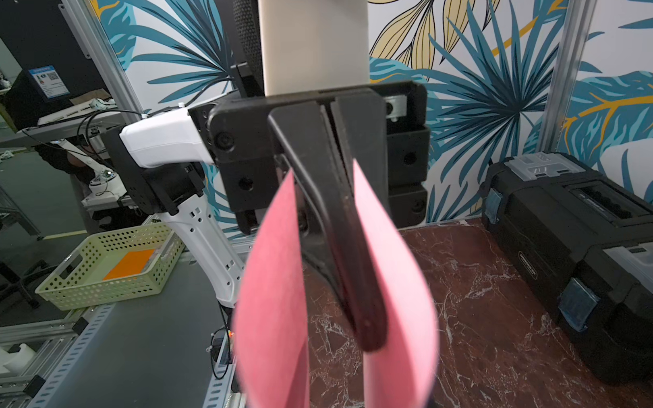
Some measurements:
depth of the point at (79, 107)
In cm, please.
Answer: 75
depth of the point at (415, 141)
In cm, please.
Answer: 13
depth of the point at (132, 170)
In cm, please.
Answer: 38
